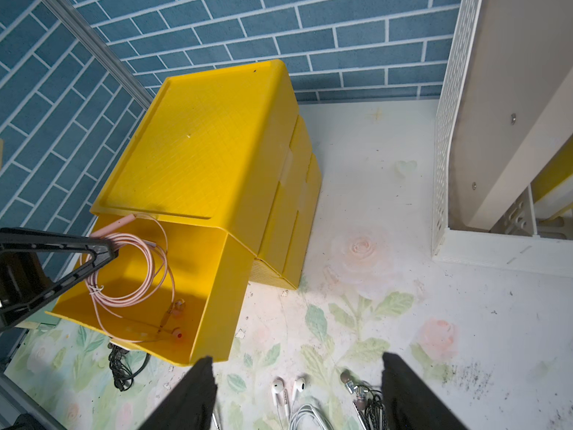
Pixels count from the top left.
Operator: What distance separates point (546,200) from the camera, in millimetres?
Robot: 289 millimetres
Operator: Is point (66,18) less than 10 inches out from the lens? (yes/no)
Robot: no
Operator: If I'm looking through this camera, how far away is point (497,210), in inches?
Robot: 9.6 inches
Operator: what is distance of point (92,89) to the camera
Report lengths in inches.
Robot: 27.3 inches
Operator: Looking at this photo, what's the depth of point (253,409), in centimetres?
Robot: 34.5 centimetres
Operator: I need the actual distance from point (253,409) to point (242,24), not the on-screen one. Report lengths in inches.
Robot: 25.3 inches
